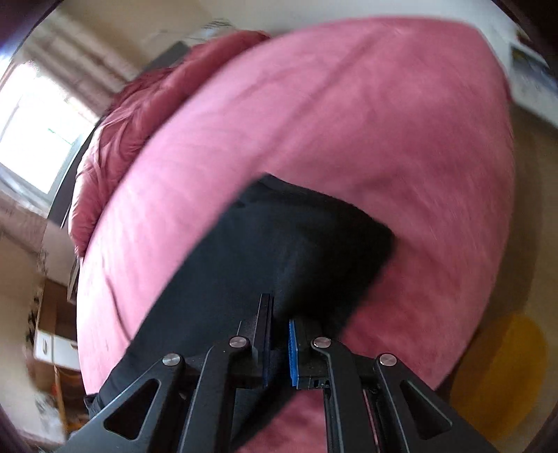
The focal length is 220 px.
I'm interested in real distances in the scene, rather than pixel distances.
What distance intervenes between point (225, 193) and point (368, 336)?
218 millimetres

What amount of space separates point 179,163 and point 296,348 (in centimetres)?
43.6

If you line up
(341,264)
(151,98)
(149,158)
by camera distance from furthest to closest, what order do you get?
(151,98) → (149,158) → (341,264)

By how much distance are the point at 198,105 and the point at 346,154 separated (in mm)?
636

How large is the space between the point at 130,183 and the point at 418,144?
2.685 feet

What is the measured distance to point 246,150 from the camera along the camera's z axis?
0.910 ft

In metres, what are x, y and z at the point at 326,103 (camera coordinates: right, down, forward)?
(0.067, -0.186, 0.239)

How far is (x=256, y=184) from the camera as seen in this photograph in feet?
0.693

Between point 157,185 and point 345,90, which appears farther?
point 157,185

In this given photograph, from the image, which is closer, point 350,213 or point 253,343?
point 253,343

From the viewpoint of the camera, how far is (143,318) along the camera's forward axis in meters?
0.228

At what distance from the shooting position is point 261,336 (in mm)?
82

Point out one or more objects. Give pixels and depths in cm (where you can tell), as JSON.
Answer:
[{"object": "rumpled darker pink quilt", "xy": [146, 112], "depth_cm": 75.0}, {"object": "pink cover", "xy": [349, 122], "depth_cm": 20.5}, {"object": "window", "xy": [38, 129]}, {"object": "pants", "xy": [279, 251]}]

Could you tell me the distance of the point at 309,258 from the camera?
124 millimetres

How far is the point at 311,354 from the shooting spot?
73 mm

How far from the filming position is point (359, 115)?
20.2cm

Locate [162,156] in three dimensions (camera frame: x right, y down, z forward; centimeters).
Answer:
(-31.9, -24.1, 50.9)

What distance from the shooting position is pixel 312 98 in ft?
0.852
